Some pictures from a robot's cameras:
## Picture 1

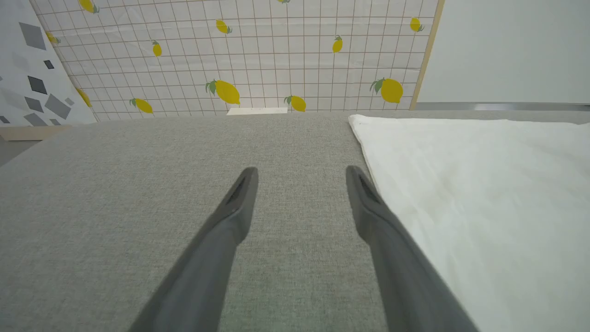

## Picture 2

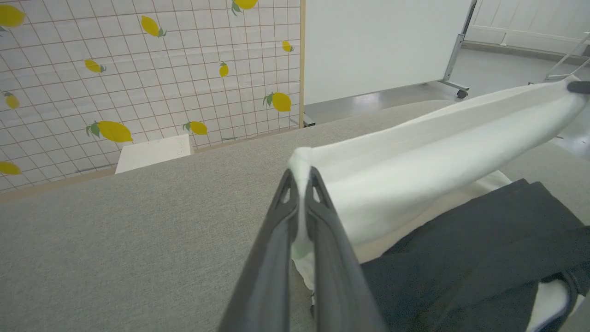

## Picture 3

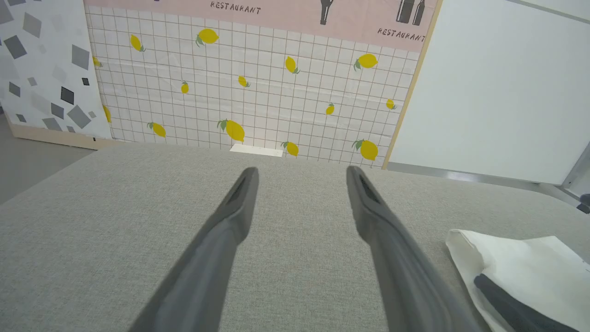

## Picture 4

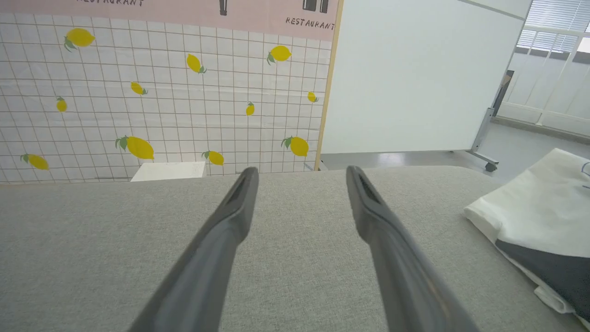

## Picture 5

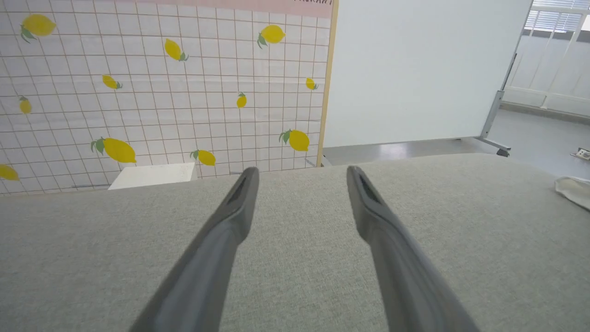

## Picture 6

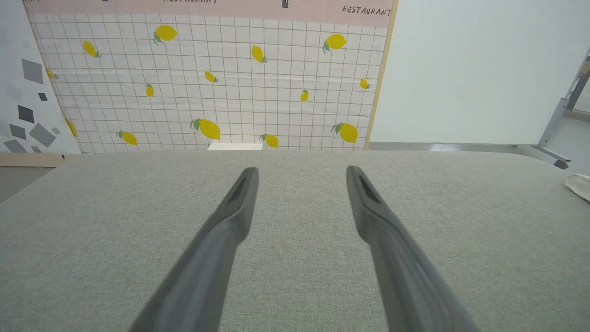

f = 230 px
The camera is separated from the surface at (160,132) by 95 centimetres.
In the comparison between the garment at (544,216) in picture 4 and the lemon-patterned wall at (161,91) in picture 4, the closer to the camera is the garment.
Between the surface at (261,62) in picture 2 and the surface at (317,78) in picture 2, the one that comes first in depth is the surface at (261,62) in picture 2.
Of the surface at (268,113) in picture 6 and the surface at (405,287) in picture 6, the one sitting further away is the surface at (268,113) in picture 6.
